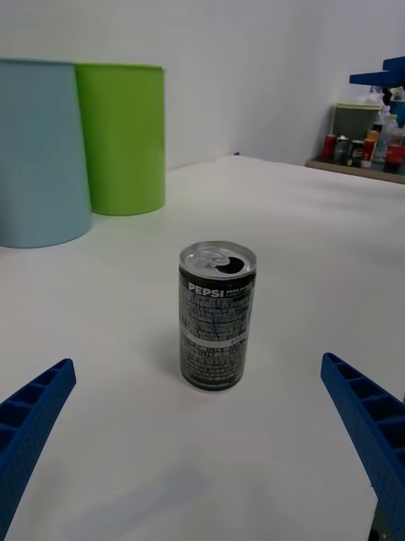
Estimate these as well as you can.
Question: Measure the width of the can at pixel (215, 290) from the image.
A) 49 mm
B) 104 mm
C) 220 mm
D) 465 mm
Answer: A) 49 mm

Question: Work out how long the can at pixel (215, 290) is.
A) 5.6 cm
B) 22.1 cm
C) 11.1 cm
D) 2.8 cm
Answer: C) 11.1 cm

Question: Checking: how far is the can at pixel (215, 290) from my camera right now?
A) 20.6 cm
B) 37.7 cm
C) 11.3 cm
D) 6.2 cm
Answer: A) 20.6 cm

